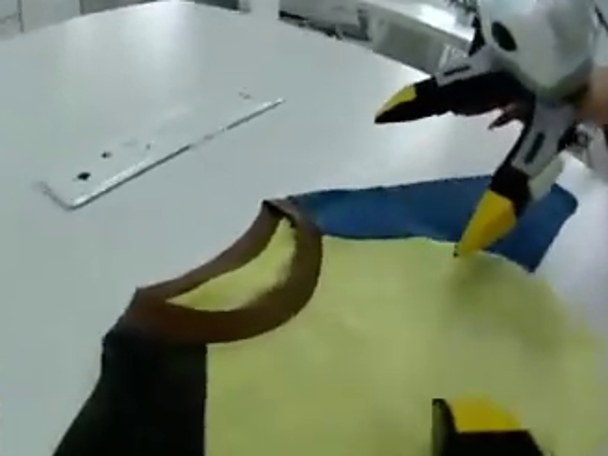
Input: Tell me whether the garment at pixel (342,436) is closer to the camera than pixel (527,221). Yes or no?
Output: Yes.
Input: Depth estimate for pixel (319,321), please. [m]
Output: ~0.222 metres.
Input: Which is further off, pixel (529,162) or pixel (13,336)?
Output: Pixel (529,162).
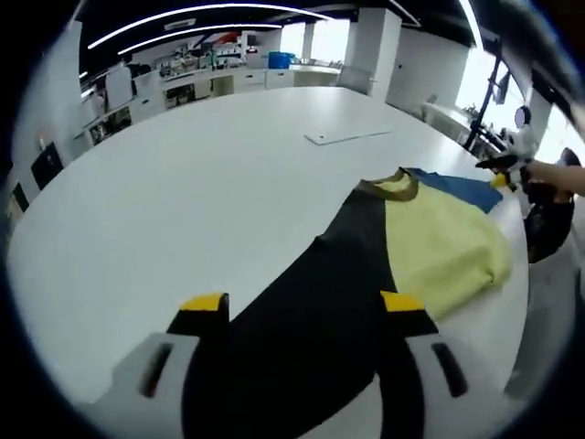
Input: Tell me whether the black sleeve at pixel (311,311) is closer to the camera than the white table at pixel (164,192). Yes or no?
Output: Yes.
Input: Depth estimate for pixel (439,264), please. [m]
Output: ~0.198 metres.
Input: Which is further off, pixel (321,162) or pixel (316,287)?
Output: Pixel (321,162).
